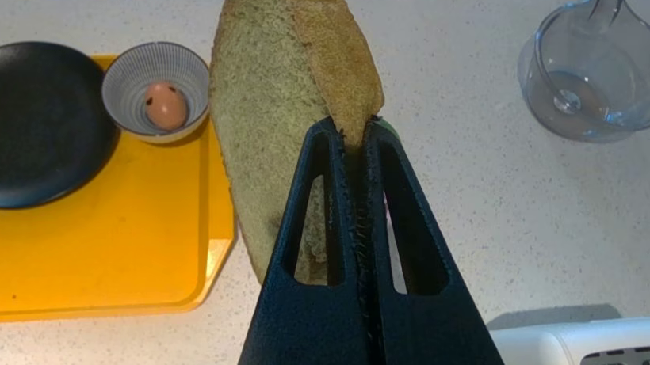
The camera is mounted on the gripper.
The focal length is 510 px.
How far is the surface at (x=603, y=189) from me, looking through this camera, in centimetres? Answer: Roughly 63.0 cm from the viewpoint.
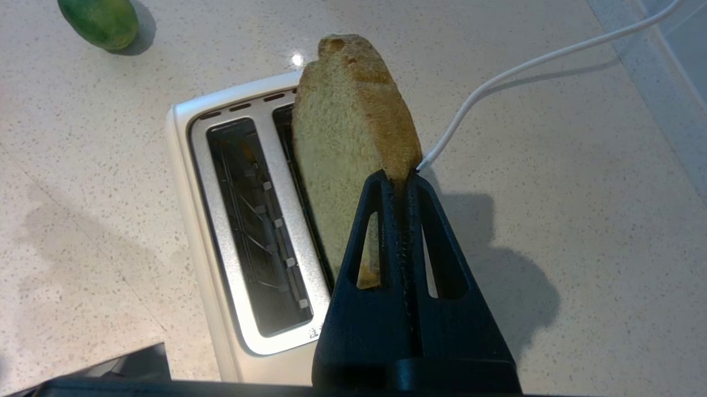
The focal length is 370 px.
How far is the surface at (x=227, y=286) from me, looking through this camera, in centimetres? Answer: Roughly 20.6 cm from the viewpoint.
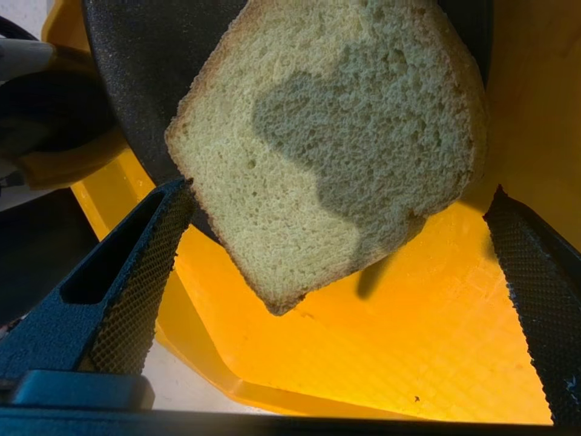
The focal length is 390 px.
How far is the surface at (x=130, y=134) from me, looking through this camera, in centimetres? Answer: Roughly 22.9 cm from the viewpoint.
